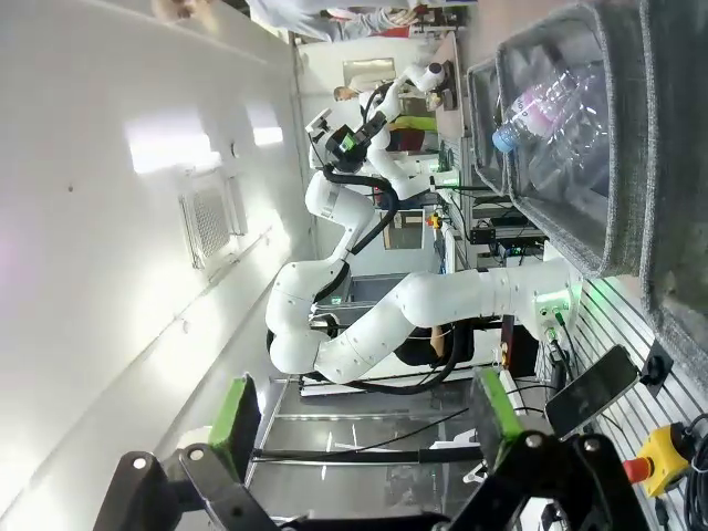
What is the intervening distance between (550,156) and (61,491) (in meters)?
2.170

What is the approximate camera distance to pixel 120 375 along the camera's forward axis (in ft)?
6.075

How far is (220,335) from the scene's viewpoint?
2924 millimetres

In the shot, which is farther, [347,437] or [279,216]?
[279,216]

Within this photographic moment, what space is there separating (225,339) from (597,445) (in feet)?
10.246

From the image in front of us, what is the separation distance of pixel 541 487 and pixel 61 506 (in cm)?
211.0

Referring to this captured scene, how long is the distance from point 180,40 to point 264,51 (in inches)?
70.60

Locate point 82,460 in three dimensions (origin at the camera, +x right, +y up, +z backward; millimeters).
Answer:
(-1334, -917, -1469)

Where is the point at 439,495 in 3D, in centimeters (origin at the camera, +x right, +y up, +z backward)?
(77.0, -200.5, -316.9)

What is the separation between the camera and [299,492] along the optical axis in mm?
3297

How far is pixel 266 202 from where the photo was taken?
3964 mm

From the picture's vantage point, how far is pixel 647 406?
18.90 inches

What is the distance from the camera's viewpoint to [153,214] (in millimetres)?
2268

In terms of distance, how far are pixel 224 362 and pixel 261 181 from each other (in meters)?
1.897

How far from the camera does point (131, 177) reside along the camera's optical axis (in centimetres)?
207.5

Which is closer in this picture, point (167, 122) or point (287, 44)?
point (167, 122)

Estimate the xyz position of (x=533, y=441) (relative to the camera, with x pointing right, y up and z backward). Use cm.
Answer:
(5.2, -4.9, -10.0)

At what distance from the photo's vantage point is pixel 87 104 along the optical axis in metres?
1.703

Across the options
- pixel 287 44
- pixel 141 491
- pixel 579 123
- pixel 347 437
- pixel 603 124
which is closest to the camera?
pixel 141 491

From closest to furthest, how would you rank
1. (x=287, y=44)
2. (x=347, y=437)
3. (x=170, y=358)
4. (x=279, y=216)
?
(x=170, y=358) < (x=347, y=437) < (x=279, y=216) < (x=287, y=44)

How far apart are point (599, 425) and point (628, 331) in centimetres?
20.3

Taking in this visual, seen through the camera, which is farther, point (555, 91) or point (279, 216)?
point (279, 216)

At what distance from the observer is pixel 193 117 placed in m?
2.754
